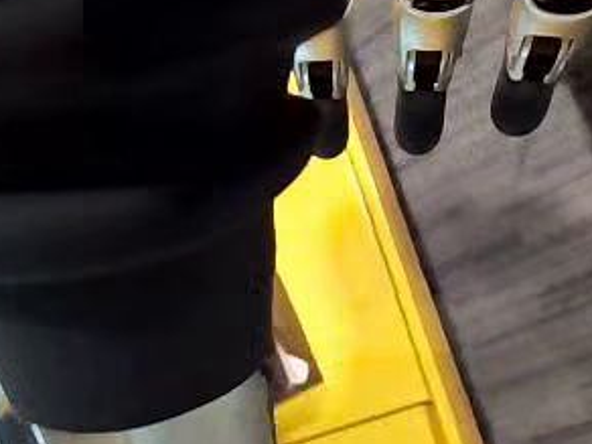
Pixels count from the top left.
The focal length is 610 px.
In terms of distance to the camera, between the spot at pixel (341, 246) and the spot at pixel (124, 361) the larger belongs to the spot at pixel (341, 246).
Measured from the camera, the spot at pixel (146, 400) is 6.7 centimetres away.
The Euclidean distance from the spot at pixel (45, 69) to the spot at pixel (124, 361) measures 3.0 centimetres.
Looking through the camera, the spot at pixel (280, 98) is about 6.4 centimetres away.
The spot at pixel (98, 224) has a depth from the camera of 5.4 centimetres.
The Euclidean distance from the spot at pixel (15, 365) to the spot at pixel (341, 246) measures 41.0 centimetres.
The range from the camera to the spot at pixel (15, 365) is 6.4 centimetres.
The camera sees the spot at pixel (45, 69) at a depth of 4.8 centimetres.
